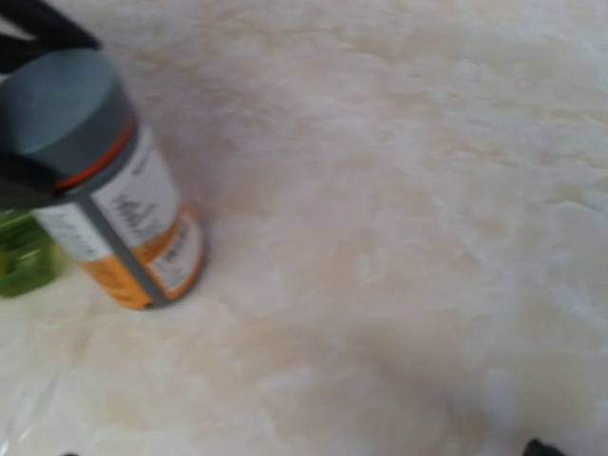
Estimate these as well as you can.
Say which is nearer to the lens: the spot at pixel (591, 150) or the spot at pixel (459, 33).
the spot at pixel (591, 150)
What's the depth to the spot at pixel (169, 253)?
195 millimetres
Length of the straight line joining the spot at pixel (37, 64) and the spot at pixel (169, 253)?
89 millimetres
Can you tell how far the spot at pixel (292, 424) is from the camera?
189 millimetres
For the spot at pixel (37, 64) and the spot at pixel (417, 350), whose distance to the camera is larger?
the spot at pixel (417, 350)
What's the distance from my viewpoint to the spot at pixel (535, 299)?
200 millimetres
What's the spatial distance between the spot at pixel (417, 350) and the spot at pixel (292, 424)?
60 millimetres
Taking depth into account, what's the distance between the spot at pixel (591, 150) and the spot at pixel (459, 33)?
111 millimetres
